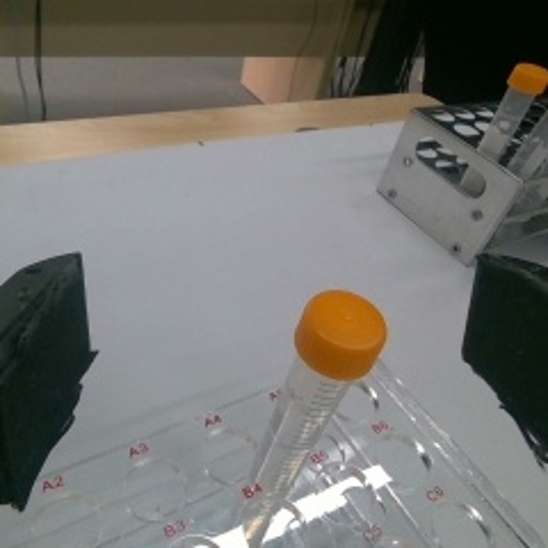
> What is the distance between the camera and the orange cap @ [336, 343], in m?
It's about 0.116 m away.
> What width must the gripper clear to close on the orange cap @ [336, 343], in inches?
0.8 in wide.
